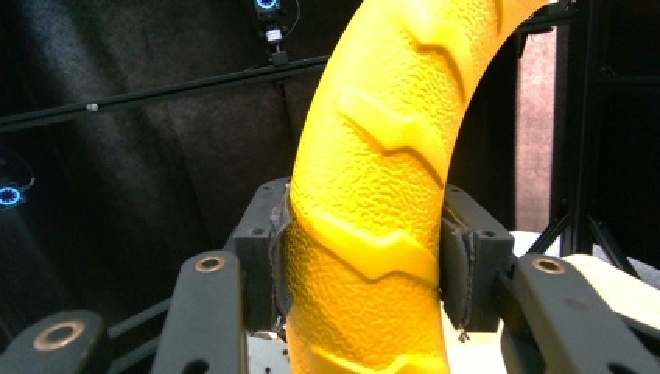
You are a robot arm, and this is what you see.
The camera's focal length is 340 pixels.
> Which of the two, the spot at 220,310 or the spot at 617,64, is further from the camera?
The more distant is the spot at 617,64.
> By what amount is the spot at 137,125 deeper than the spot at 466,36?
Estimated 93.9 cm.
> what's the real distance the spot at 466,36 to the spot at 137,125
The distance is about 112.9 cm.
> How far from the spot at 617,64 is the spot at 301,226?
That's roughly 139.9 cm.
